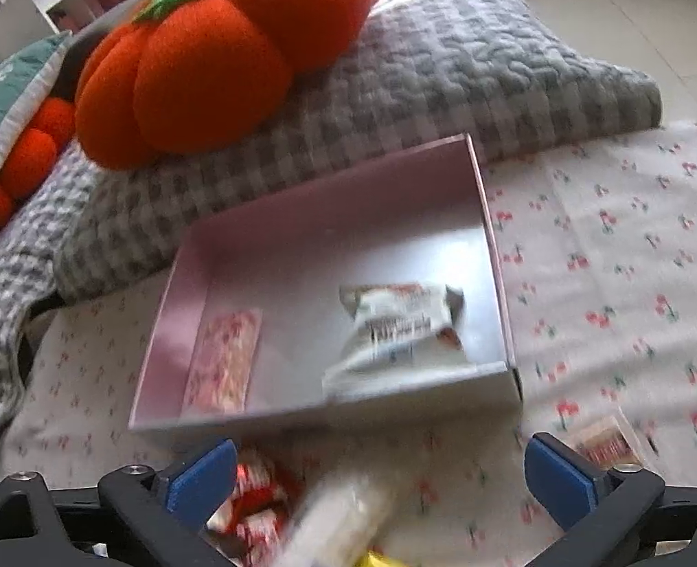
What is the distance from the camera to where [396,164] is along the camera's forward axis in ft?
1.26

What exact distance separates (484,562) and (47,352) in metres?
0.49

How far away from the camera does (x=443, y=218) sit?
1.244 ft

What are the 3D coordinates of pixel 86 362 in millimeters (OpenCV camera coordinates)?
(-270, 76, 472)

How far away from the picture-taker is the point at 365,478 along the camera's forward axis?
0.26 m

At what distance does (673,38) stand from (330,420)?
4.095 ft

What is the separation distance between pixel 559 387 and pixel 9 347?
1.765 feet

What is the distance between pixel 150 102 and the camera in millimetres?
394

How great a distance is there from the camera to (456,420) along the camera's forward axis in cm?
27.7

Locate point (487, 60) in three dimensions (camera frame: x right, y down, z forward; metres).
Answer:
(0.113, -0.187, 0.388)

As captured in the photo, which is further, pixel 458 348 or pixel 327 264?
pixel 327 264

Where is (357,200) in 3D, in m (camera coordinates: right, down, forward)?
(0.007, -0.067, 0.410)

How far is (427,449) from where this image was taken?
0.898 feet

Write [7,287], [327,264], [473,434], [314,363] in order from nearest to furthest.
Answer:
[473,434]
[314,363]
[327,264]
[7,287]

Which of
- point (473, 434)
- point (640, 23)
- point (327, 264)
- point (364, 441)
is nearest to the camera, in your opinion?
point (473, 434)

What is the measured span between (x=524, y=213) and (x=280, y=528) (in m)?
0.27

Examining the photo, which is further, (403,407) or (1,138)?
(1,138)

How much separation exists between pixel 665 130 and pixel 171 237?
455mm

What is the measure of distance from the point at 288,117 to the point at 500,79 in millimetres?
187

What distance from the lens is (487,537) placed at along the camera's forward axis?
229 mm

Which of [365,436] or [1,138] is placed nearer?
[365,436]

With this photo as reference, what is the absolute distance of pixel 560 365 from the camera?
10.72 inches

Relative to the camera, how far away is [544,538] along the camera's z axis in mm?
216
